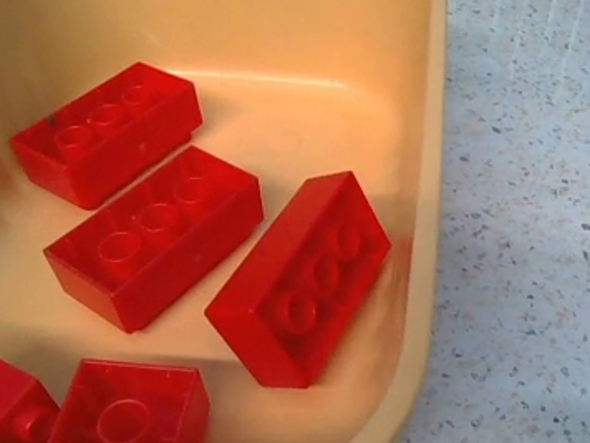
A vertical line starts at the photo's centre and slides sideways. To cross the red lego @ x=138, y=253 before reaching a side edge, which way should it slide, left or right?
left
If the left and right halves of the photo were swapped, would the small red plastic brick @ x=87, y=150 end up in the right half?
yes
